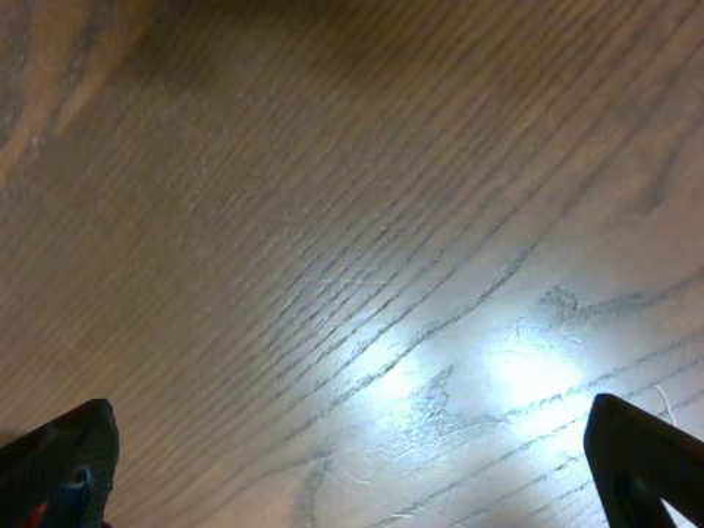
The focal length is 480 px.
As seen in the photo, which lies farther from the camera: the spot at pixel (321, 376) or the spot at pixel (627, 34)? The spot at pixel (321, 376)
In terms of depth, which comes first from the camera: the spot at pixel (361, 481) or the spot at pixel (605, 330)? The spot at pixel (605, 330)
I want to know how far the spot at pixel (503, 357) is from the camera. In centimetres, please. 20.5 centimetres
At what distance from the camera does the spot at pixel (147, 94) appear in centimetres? 17.8 centimetres
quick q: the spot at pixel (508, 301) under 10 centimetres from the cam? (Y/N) N
